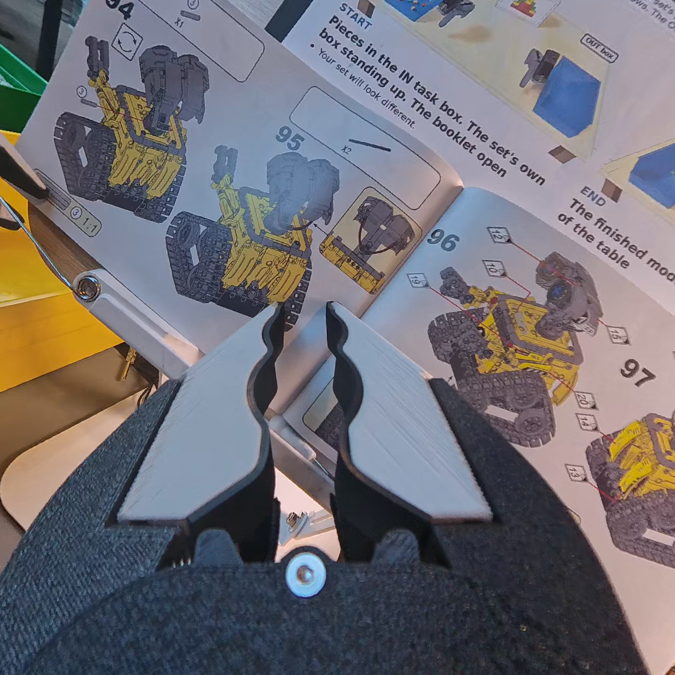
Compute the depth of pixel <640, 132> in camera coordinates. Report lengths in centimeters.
15.9

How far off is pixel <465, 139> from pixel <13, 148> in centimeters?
19.8

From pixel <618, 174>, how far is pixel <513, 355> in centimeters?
8.6

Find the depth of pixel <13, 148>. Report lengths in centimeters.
14.9

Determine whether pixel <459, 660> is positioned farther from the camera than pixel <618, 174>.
No.

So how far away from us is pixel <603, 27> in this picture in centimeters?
16.1

